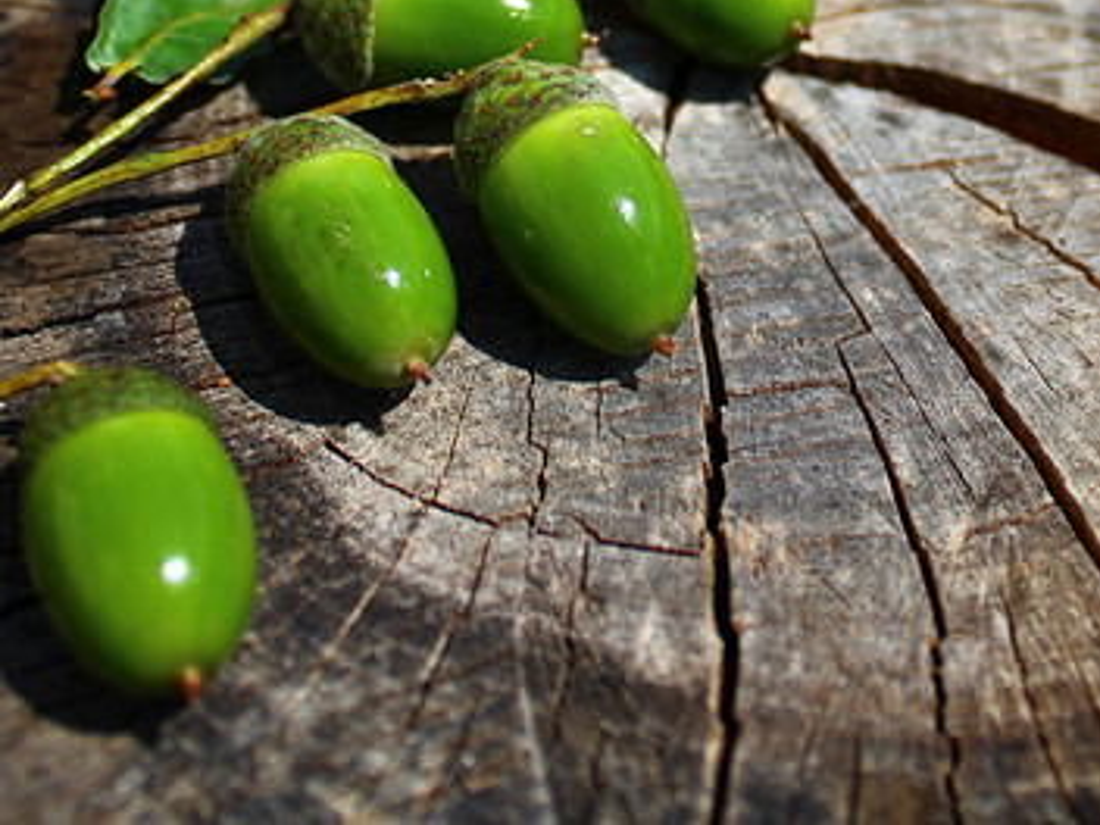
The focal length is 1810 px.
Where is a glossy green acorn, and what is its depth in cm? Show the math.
Position in the image: (135, 529)
Edge pixels: (95, 373), (176, 692)
Size in pixels = √((176 - 95)² + (692 - 373)²) = 329 px
Actual size ≈ 2.7 cm
Distance = focal length × actual size / size in pixels = 1810 × 2.7 / 329 = 14.9 cm
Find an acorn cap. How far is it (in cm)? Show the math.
Position in the image: (101, 407)
Edge pixels: (20, 435), (182, 385)
Size in pixels = √((182 - 20)² + (435 - 385)²) = 170 px
Actual size ≈ 1.5 cm
Distance = focal length × actual size / size in pixels = 1810 × 1.5 / 170 = 16.0 cm
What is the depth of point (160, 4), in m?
0.21
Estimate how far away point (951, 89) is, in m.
0.22
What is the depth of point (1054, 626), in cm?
16.2
